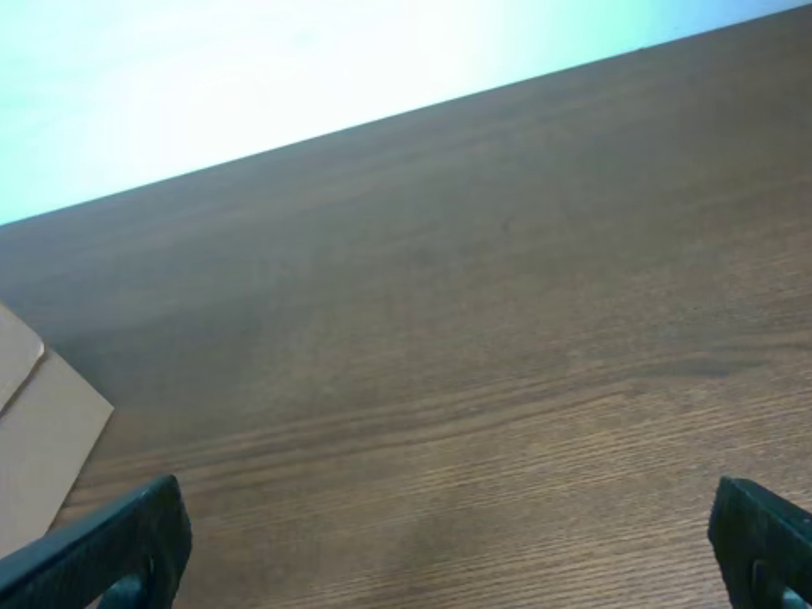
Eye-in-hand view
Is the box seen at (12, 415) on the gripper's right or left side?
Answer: left
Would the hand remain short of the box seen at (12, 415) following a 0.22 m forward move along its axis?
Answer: no
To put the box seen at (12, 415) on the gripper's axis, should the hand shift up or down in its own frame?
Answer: down
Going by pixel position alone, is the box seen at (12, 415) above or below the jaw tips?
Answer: above
